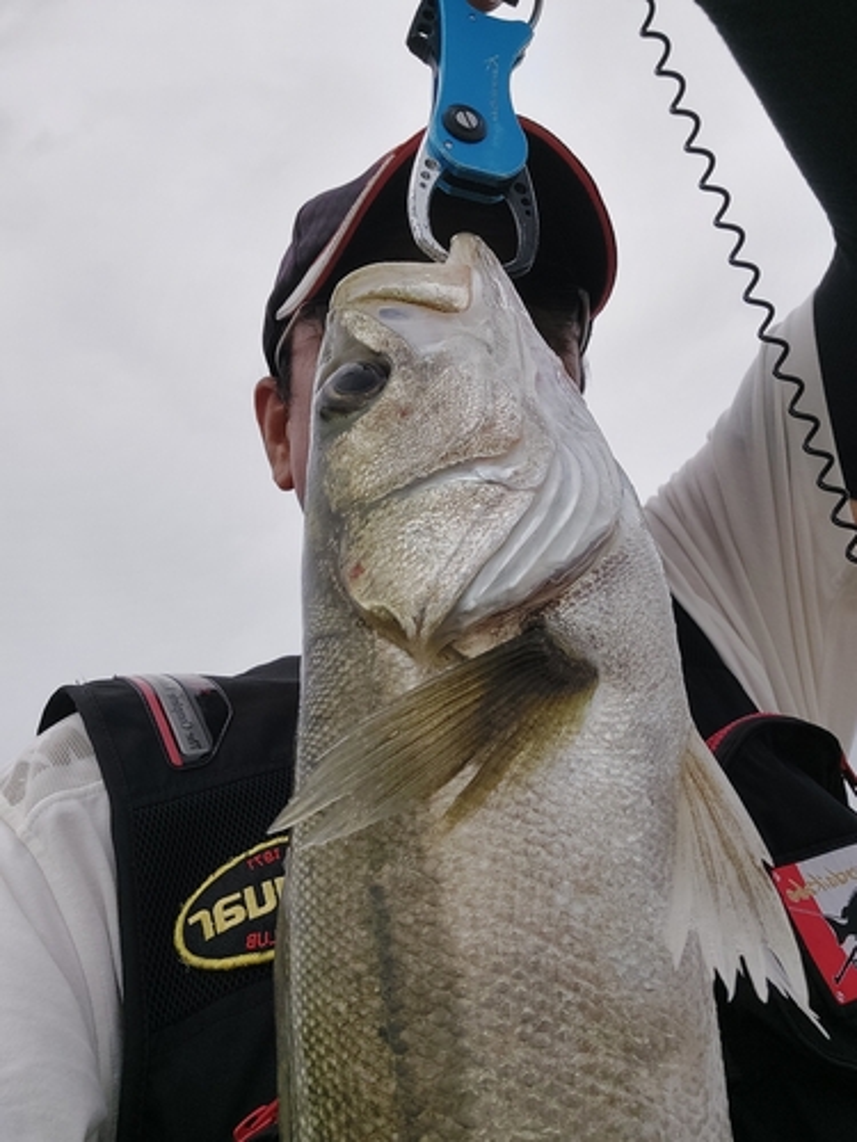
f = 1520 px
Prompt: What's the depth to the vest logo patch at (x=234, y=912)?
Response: 73.9 cm

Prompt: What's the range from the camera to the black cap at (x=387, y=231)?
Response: 89.0 cm

